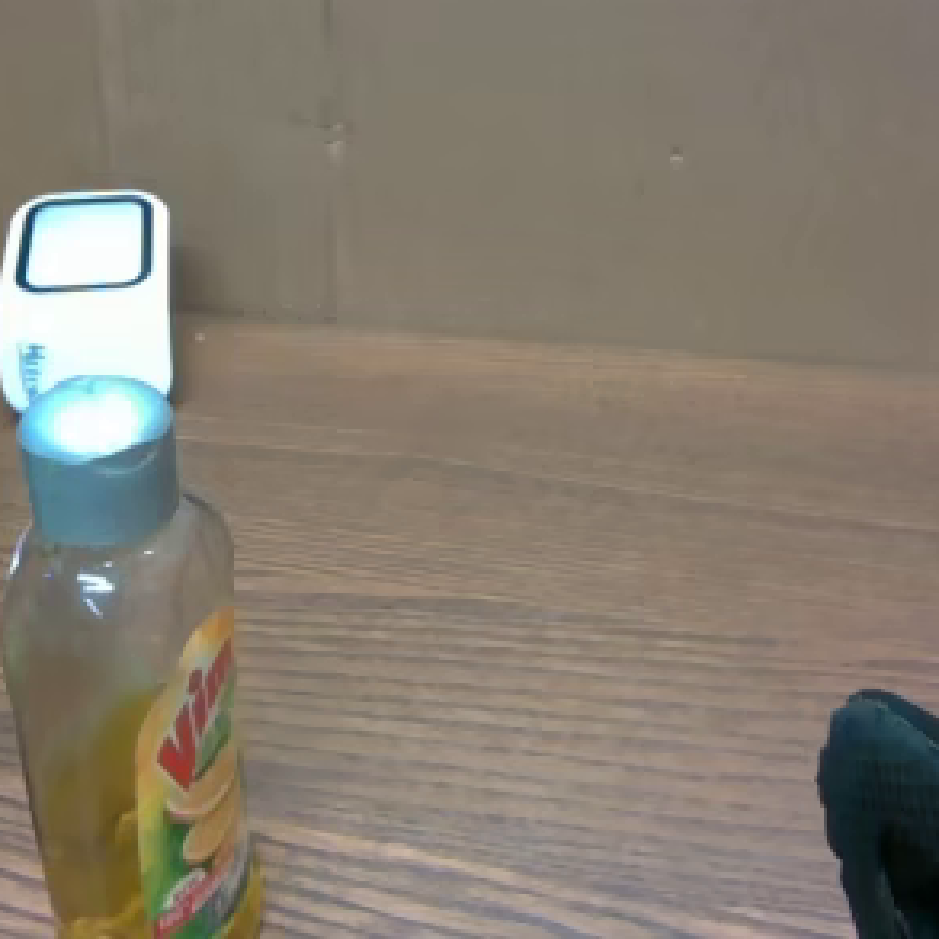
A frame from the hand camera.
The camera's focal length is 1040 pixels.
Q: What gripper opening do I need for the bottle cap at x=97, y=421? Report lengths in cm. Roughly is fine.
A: Roughly 3 cm.
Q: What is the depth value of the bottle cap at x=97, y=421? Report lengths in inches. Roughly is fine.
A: 8 in, roughly.
